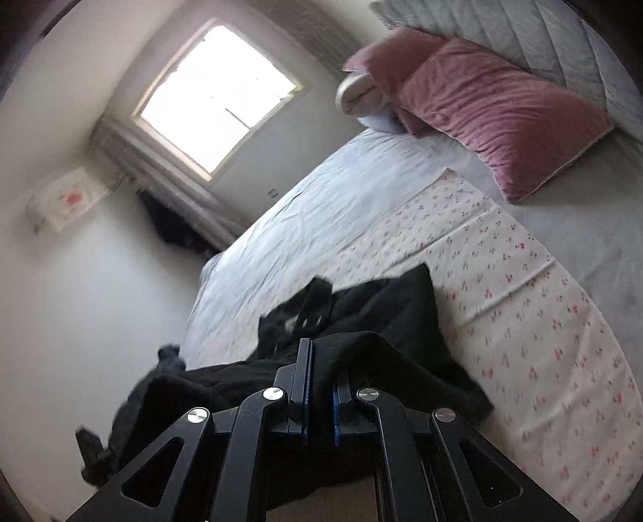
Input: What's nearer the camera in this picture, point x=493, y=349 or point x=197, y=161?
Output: Point x=493, y=349.
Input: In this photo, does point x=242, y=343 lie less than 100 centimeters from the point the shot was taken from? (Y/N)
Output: Y.
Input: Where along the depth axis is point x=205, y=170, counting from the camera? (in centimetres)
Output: 227 centimeters.
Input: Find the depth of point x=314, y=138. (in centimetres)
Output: 213 centimeters.
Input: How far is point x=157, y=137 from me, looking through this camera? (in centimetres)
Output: 190 centimeters.
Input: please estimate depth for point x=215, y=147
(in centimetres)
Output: 219 centimeters.
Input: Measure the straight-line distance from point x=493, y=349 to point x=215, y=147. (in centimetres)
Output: 277 centimeters.
